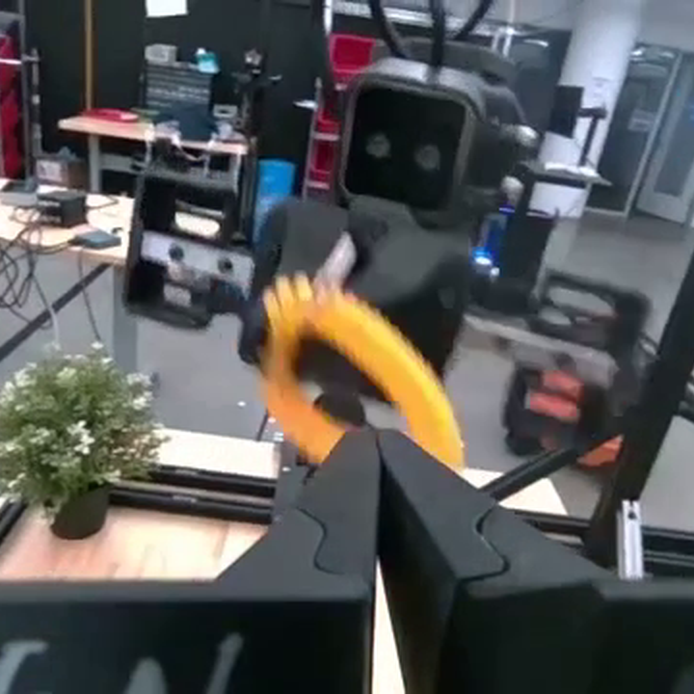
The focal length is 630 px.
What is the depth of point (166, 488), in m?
0.821
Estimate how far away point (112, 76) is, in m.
4.771
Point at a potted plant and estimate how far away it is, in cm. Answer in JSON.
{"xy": [68, 440], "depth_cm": 63.0}
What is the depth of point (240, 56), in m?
4.695
